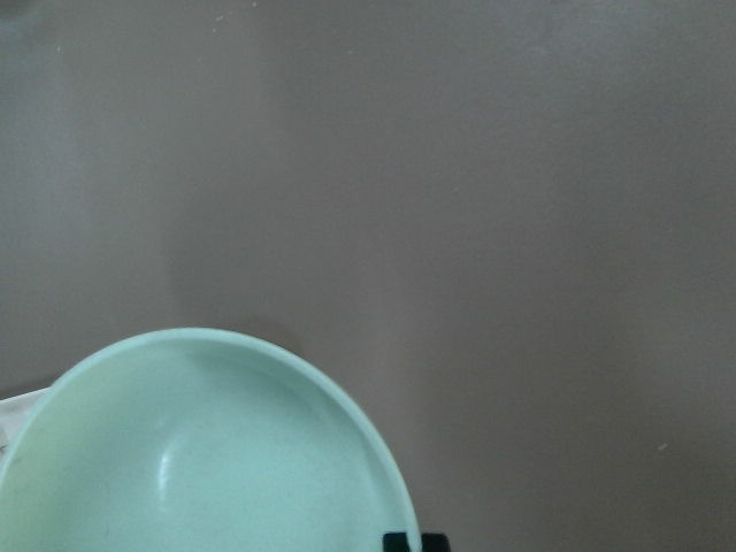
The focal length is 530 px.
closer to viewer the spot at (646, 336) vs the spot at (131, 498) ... The spot at (131, 498).
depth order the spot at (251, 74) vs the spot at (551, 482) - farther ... The spot at (251, 74).
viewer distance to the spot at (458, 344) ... 30.3 cm.
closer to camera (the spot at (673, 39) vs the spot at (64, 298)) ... The spot at (673, 39).
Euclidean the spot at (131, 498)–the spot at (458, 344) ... 18.0 cm.
